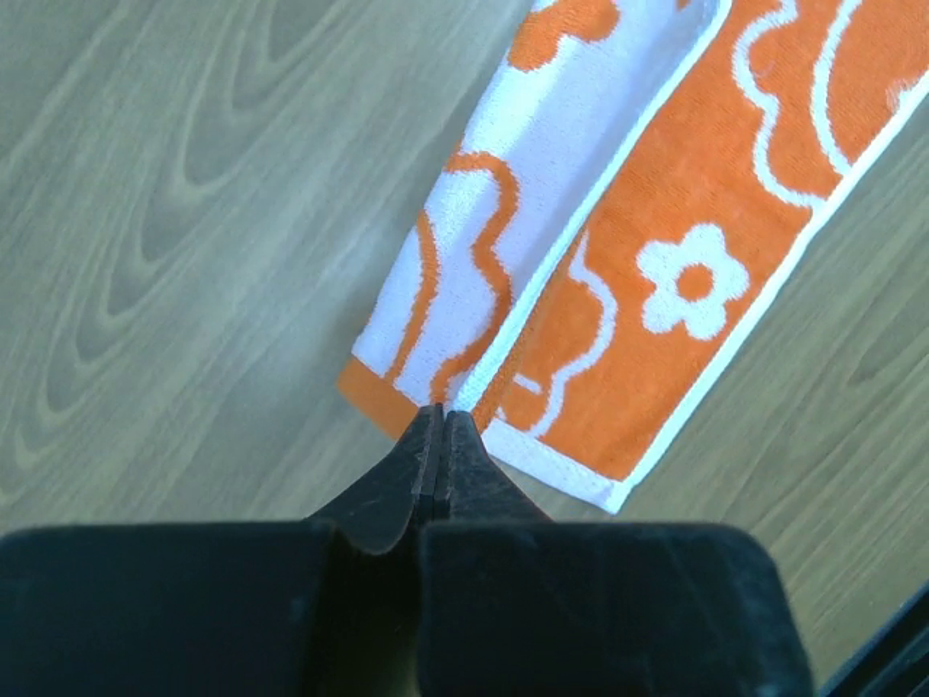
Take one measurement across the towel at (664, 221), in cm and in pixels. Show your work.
Physical size ~ 14.9 cm
Endpoints: (486, 91), (773, 301)
Size in pixels = sqrt((773 - 486)**2 + (301 - 91)**2) = 356 px
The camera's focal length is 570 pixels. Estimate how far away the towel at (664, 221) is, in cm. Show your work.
Distance = focal length * physical size / size in pixels = 570 * 14.9 / 356 = 23.9 cm
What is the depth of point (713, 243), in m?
0.235
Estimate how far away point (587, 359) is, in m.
0.243
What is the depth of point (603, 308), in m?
0.238
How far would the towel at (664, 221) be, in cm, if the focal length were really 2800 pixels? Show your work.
Distance = focal length * physical size / size in pixels = 2800 * 14.9 / 356 = 117.2 cm
